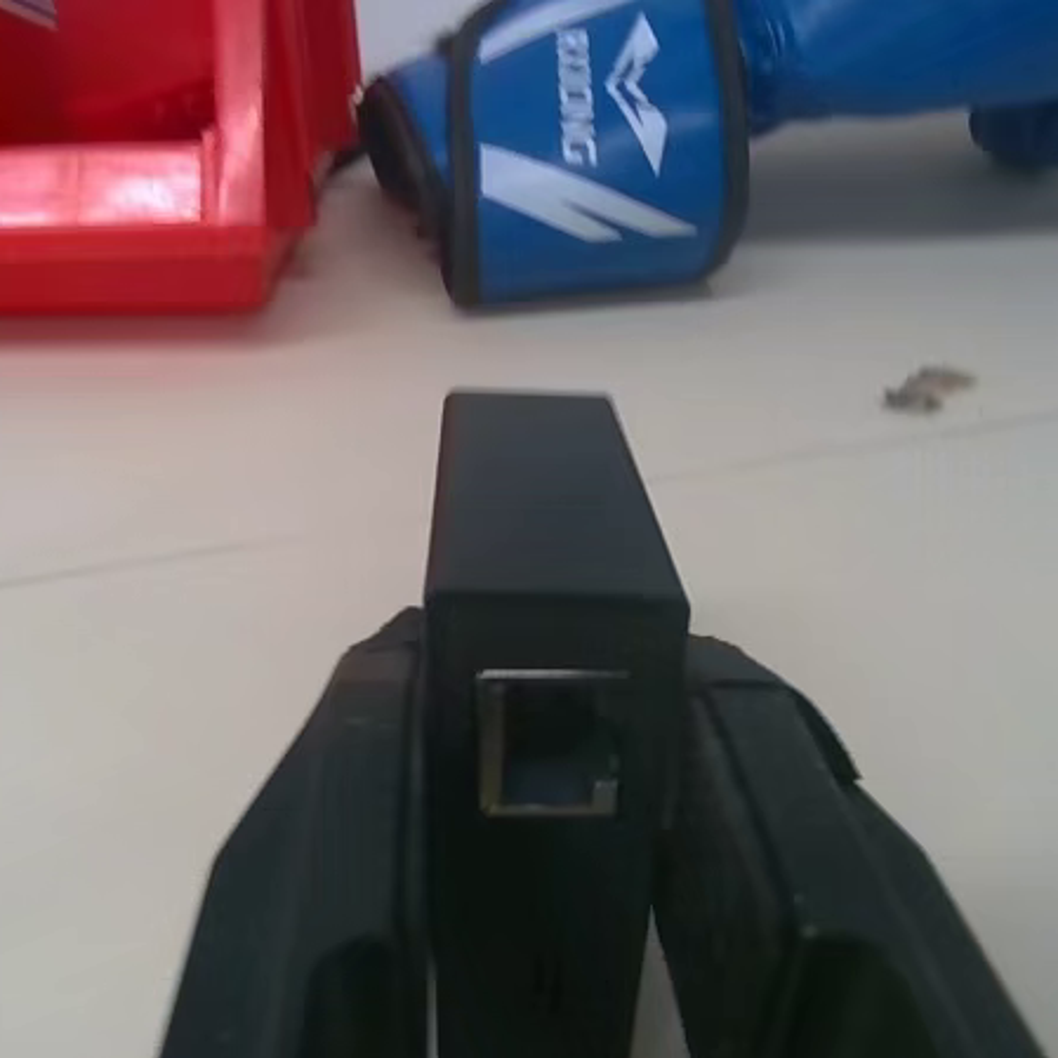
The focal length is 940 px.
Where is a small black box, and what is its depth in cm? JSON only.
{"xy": [557, 606], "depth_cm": 7.0}
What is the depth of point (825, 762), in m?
0.071
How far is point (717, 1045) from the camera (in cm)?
6.8
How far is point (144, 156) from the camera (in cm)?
21.5
